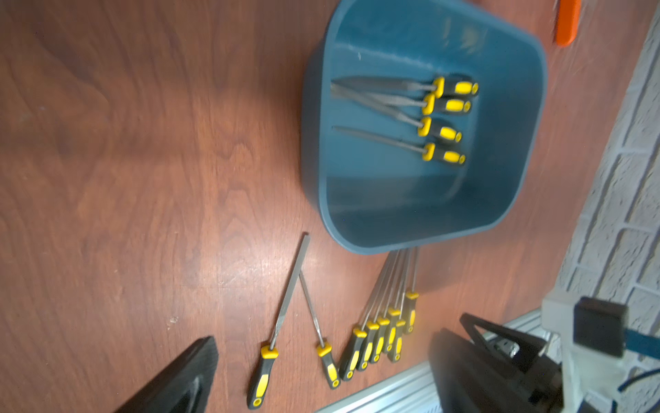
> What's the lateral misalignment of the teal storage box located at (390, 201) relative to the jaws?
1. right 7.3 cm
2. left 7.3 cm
1.
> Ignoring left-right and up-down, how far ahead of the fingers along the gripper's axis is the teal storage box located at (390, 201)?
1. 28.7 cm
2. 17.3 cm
2.
